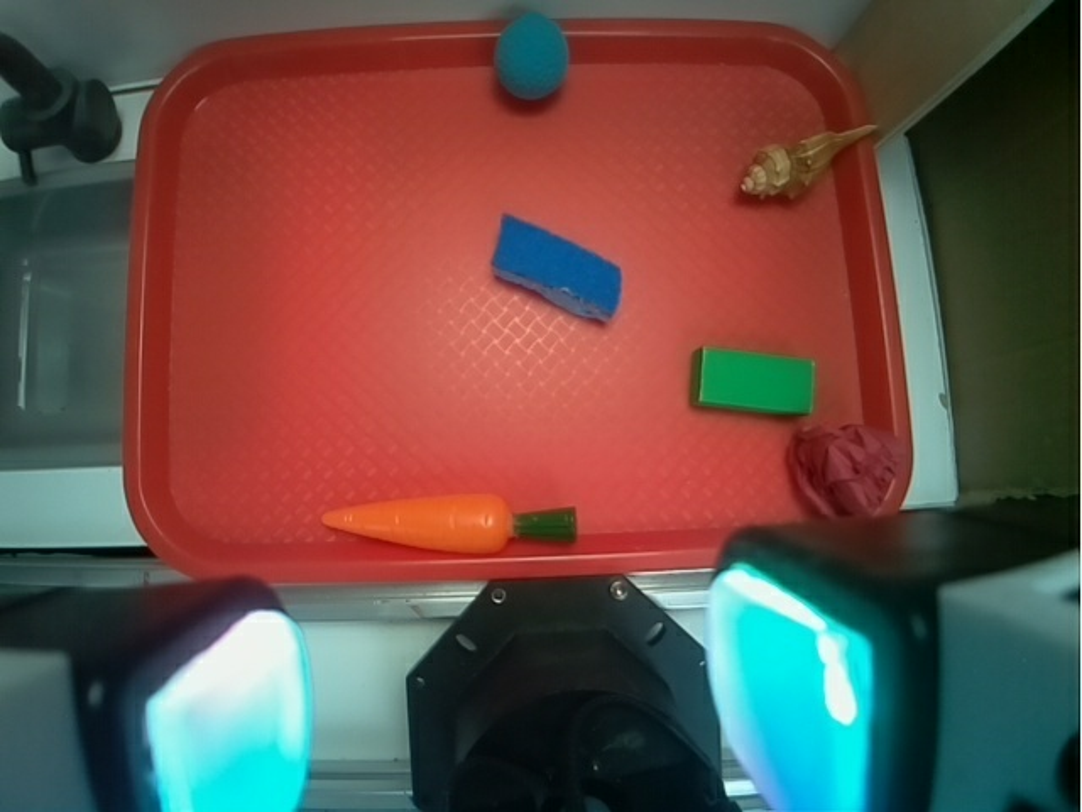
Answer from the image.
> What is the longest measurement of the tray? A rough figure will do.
I'd say 15 inches.
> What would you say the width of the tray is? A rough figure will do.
I'd put it at 10 inches.
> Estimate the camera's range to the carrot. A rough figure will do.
It's roughly 10 inches from the lens.
